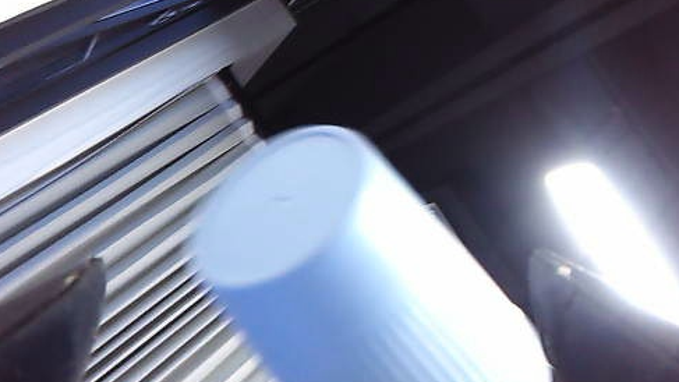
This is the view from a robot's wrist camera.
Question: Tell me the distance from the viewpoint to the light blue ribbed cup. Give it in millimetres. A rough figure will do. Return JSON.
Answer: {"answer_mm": 135}

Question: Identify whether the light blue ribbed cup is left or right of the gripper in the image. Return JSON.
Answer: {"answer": "right"}

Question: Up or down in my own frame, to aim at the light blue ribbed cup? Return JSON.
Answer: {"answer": "down"}

